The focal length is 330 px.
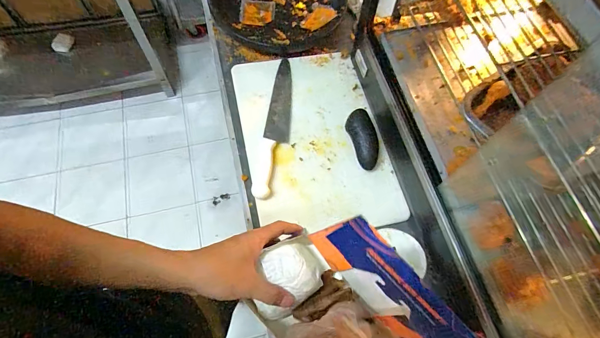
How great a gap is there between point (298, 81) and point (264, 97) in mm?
96

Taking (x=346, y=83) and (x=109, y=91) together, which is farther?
(x=109, y=91)

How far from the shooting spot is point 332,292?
16.20 inches

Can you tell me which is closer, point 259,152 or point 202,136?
point 259,152

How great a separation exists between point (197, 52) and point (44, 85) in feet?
2.486

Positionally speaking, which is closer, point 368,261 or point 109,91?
point 368,261

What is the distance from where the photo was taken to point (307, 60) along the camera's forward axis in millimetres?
831

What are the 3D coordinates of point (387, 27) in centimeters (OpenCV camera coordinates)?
(19.4, -31.5, 73.0)

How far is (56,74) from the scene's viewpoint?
5.299ft

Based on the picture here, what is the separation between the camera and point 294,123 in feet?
2.409

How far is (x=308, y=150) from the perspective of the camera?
2.340 feet

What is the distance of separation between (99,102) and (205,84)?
52.6 centimetres

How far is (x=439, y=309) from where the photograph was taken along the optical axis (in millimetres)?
314

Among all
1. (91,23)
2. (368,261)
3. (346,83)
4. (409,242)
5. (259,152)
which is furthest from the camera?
(91,23)

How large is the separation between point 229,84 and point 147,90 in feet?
3.503

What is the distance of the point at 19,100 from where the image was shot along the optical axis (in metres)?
1.595

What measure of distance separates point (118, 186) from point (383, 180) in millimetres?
1405

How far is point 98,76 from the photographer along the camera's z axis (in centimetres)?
160.9

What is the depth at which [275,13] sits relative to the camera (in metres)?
0.860

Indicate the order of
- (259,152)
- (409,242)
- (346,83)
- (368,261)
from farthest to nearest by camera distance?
(346,83)
(259,152)
(409,242)
(368,261)

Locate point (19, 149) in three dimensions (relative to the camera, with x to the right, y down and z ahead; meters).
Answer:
(-1.388, -0.094, 1.626)

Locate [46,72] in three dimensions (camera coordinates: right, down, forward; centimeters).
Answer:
(-124.3, -47.4, 160.8)

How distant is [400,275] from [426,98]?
0.442 meters
